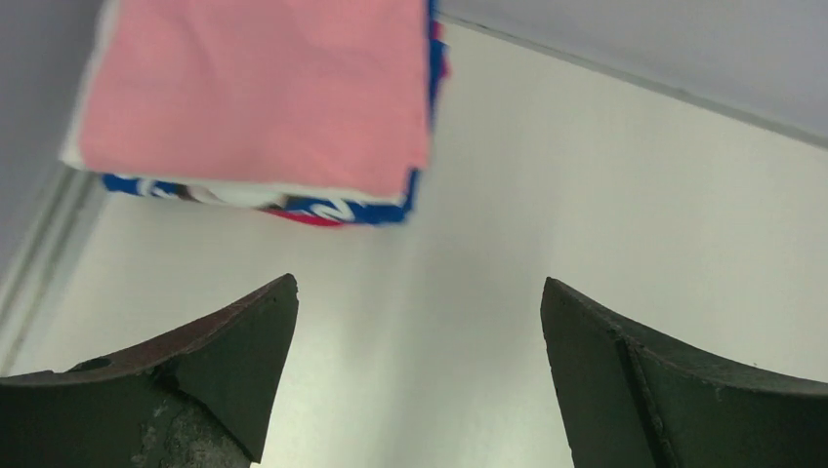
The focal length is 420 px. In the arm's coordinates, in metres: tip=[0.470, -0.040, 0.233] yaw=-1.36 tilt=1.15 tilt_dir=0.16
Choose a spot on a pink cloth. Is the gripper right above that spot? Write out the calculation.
Pink cloth: at (254, 90)
Spot straight below the gripper: (387, 321)
Error right in the picture ≈ -0.107 m
Error up in the picture ≈ 0.164 m
Picture right, in the arm's axes = (cos(yaw), sin(yaw)) = (cos(-1.36), sin(-1.36)) = (0.209, -0.978)
Picture up, in the arm's axes = (-sin(yaw), cos(yaw)) = (0.978, 0.209)
Move = error right · picture right + error up · picture up = -0.107 · (0.209, -0.978) + 0.164 · (0.978, 0.209) = (0.138, 0.139) m
Target = tip + move = (0.470, -0.040) + (0.138, 0.139) = (0.608, 0.099) m
Distance to move = √(0.138² + 0.139²) = 0.196 m
Lined up (within 0.02 m)? 0.196 ≥ 0.02, so no
